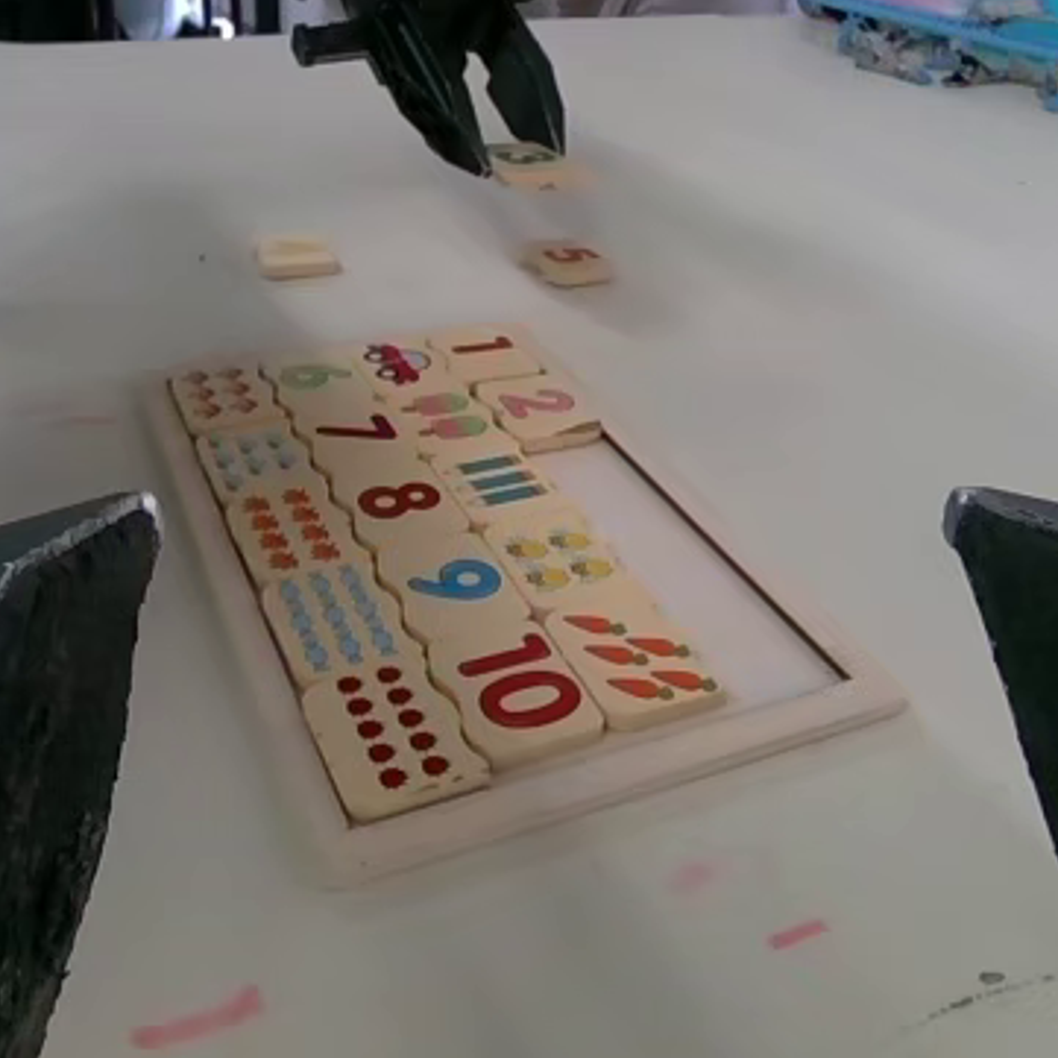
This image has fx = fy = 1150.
Query: Would the tile seen at [382, 728] make it through a 1.4 centimeters-wide passage? Yes or no?
Result: No.
Query: Depth estimate for the puzzle board, please.
Result: 25.5 centimeters.
Query: How far is the tile seen at [382, 728] from where the picture was taken?
Result: 22.8 centimeters.
